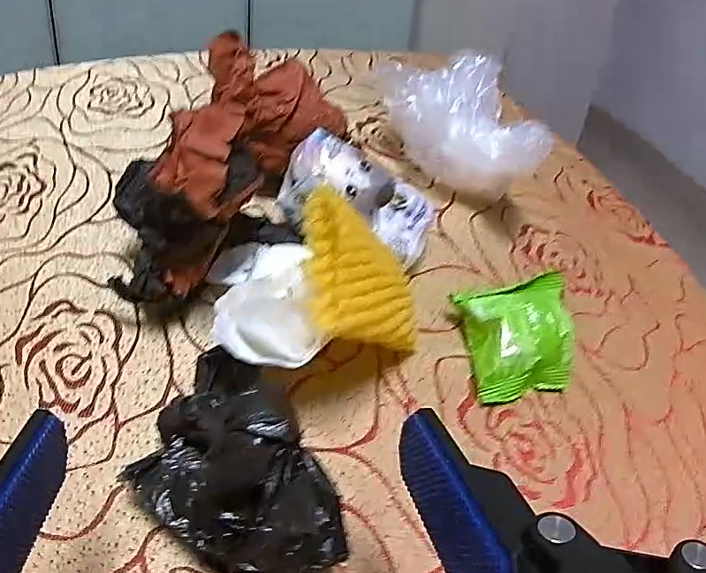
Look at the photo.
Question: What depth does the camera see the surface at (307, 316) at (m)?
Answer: 0.17

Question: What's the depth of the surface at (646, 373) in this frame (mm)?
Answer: 244

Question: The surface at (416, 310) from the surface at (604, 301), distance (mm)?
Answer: 114

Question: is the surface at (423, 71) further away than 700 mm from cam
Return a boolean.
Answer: False

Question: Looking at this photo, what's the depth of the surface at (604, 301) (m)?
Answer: 0.28

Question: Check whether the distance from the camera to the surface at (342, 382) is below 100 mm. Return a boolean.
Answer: False

